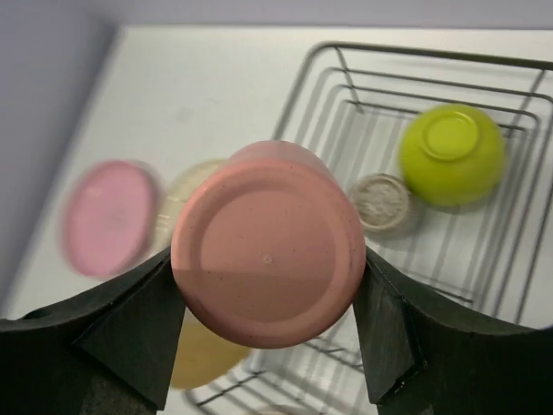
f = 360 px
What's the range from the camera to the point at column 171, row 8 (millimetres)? 633 millimetres.
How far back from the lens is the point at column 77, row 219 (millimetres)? 661 millimetres.
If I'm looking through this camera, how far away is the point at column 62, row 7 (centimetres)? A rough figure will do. 68 centimetres.
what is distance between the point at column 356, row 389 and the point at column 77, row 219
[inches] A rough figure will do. 22 inches.
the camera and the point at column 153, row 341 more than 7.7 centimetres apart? Yes.
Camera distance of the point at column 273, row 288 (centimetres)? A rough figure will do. 11 centimetres.
